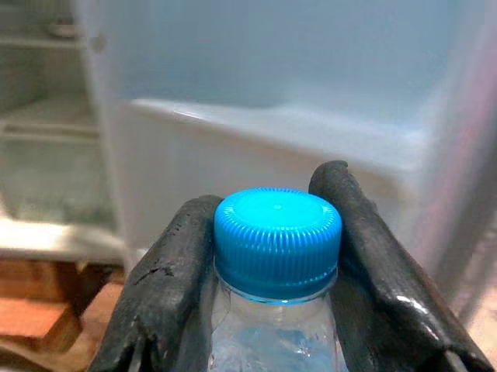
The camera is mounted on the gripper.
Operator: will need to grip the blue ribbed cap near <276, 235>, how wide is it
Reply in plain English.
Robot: The width of the blue ribbed cap near <276, 235> is 2.8 centimeters.
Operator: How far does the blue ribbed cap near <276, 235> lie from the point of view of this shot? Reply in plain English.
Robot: The camera sees the blue ribbed cap near <276, 235> at a depth of 6.4 centimeters.
